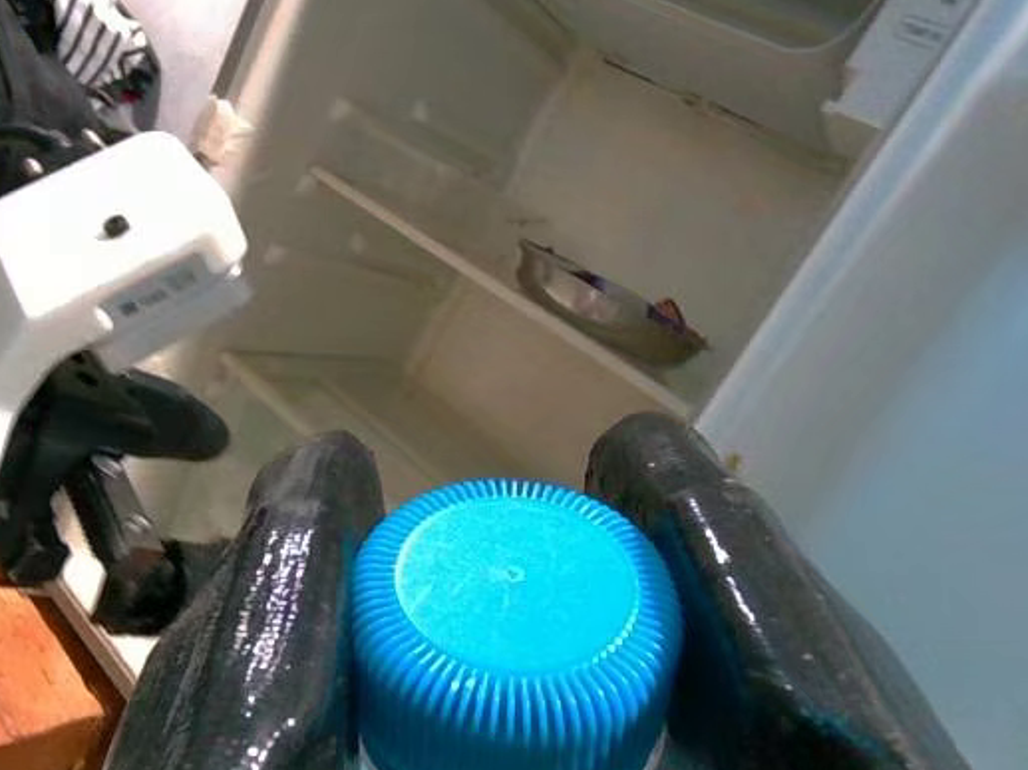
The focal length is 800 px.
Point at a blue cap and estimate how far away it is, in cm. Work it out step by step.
Location: (517, 623)
Edge pixels: (356, 657), (677, 657)
Span in the image = 677 - 356 = 321 px
Actual span ~ 2.7 cm
Depth = focal length * actual span / span in the image = 800 * 2.7 / 321 = 6.7 cm
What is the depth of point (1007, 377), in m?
0.249
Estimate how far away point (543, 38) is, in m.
0.749
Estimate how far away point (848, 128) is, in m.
0.443
